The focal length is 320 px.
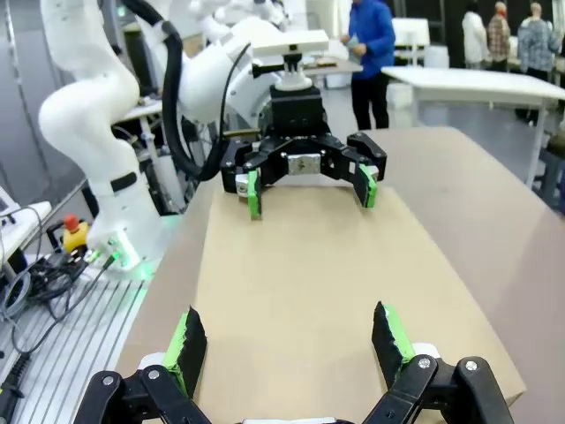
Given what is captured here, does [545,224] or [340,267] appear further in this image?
[545,224]

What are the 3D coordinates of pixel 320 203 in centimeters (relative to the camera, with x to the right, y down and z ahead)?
(3.4, -1.6, 29.5)

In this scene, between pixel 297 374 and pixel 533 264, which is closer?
pixel 297 374

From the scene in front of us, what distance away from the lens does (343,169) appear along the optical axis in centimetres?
29.6

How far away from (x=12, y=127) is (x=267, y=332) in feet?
11.630

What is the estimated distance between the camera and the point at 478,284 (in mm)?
303

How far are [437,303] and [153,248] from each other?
0.588 m

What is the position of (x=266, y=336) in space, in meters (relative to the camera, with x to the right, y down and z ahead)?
(-0.009, 0.065, 0.171)

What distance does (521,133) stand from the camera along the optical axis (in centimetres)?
294.0

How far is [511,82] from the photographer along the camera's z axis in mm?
1336

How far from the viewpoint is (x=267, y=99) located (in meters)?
0.363

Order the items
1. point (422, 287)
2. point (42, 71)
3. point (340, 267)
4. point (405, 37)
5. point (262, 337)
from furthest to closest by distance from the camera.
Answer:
point (405, 37) > point (42, 71) > point (340, 267) > point (422, 287) > point (262, 337)

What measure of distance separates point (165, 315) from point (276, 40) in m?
0.316

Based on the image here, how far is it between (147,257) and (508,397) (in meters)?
0.650

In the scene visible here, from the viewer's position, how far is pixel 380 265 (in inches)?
8.56

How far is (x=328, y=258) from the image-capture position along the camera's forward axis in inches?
8.97

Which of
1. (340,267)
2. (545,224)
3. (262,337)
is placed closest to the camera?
(262,337)

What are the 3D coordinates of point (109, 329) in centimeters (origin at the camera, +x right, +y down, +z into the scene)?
(-30.9, 19.6, 49.6)

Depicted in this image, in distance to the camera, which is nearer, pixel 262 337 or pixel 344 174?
pixel 262 337

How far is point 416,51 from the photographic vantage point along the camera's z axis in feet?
12.327

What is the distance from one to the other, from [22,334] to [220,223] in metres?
0.596

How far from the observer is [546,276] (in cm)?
28.5

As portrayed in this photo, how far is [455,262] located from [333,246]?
19.4cm
